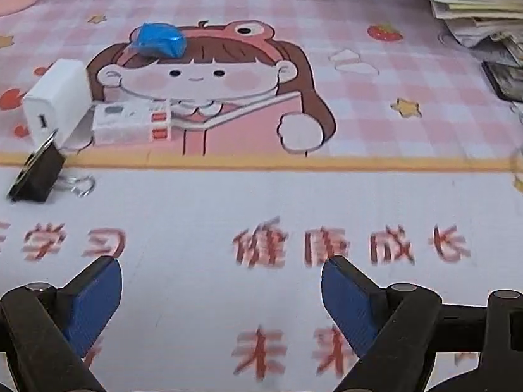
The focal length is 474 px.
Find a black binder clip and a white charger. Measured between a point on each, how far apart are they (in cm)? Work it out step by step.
Black binder clip: at (40, 168), depth ≈ 27.8 cm
White charger: at (56, 106), depth ≈ 29.6 cm
Difference in the image plane ≈ 4.1 cm
Depth difference = 29.6 − 27.8 = 1.8 cm
Total distance = √(difference in the image plane² + depth difference²) = √(4.1² + 1.8²) = 4.5 cm
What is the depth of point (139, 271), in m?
0.240
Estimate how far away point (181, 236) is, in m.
0.259
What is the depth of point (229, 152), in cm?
31.4
